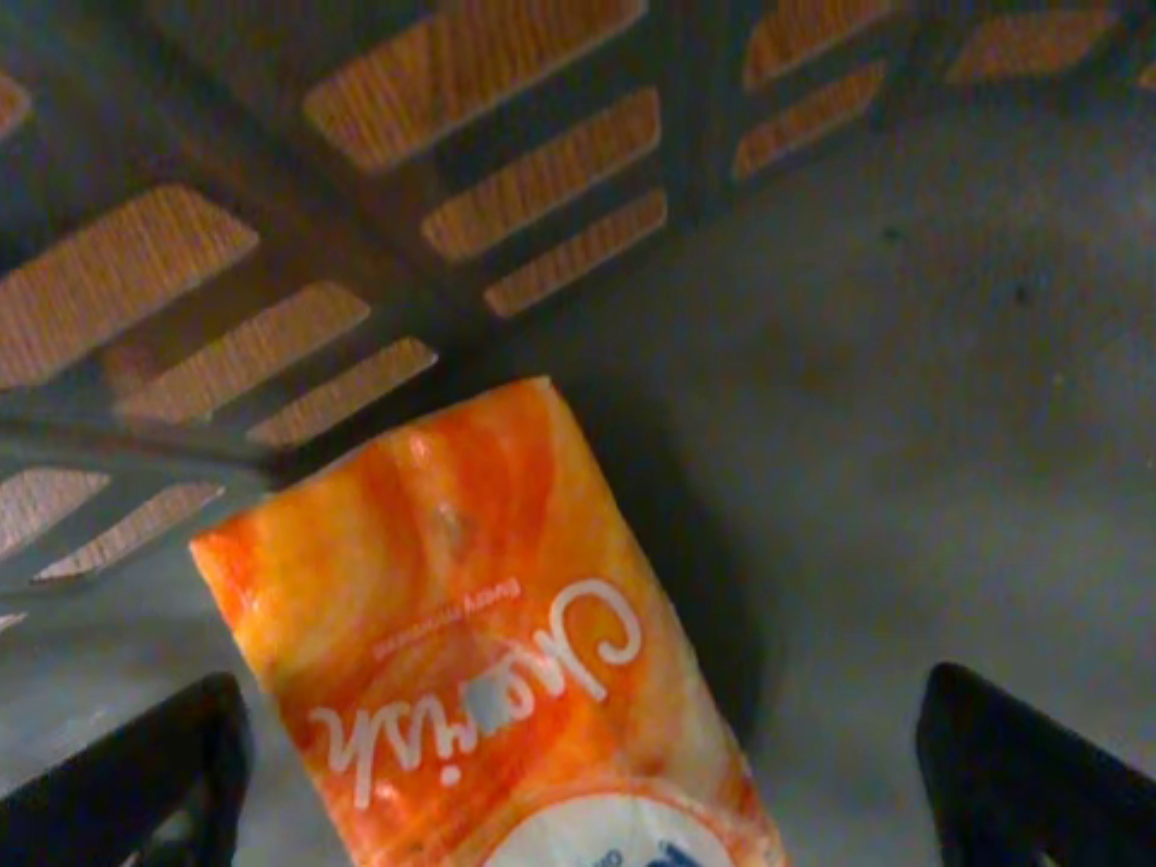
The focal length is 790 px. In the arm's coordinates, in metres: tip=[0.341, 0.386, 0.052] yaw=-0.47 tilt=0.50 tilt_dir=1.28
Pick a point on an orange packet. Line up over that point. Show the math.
Orange packet: at (470, 629)
Going straight down, the gripper lands at: (582, 712)
Offset right in the image ~ -0.013 m
Offset up in the image ~ 0.012 m
Image right, in the arm's axes = (cos(yaw), sin(yaw)) = (cos(-0.47), sin(-0.47)) = (0.892, -0.453)
Image up, in the arm's axes = (-sin(yaw), cos(yaw)) = (0.453, 0.892)
Move = offset right * image right + offset up * image up = -0.013 * (0.892, -0.453) + 0.012 * (0.453, 0.892) = (-0.006, 0.017) m
Goal = tip + move = (0.341, 0.386) + (-0.006, 0.017) = (0.335, 0.403) m
Distance to move = sqrt((-0.006)**2 + 0.017**2) = 0.018 m
Lined up before moving (within 0.02 m)? 0.018 < 0.02, so yes
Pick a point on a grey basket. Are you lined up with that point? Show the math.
Grey basket: at (1022, 362)
Going straight down, the gripper lands at: (582, 712)
Offset right in the image ~ 0.063 m
Offset up in the image ~ 0.046 m
Image right, in the arm's axes = (cos(yaw), sin(yaw)) = (cos(-0.47), sin(-0.47)) = (0.892, -0.453)
Image up, in the arm's axes = (-sin(yaw), cos(yaw)) = (0.453, 0.892)
Move = offset right * image right + offset up * image up = 0.063 * (0.892, -0.453) + 0.046 * (0.453, 0.892) = (0.077, 0.012) m
Goal = tip + move = (0.341, 0.386) + (0.077, 0.012) = (0.418, 0.398) m
Distance to move = sqrt(0.077**2 + 0.012**2) = 0.078 m
Lined up (within 0.02 m)? 0.078 >= 0.02, so no
